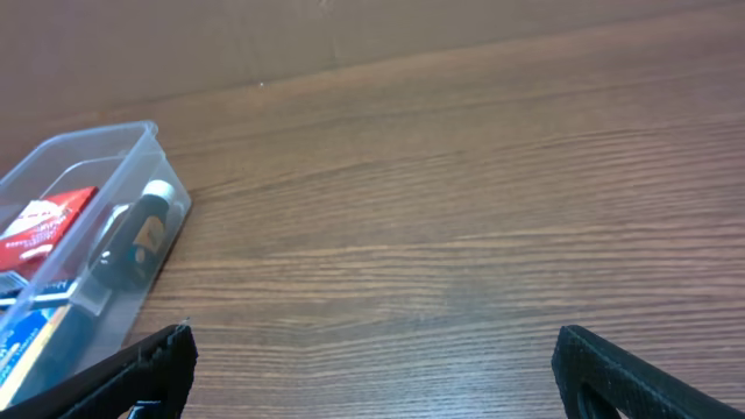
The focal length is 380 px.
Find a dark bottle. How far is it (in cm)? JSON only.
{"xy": [128, 263], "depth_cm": 33.6}
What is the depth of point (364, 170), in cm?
42.1
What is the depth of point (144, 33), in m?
0.599
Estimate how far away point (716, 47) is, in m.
0.456
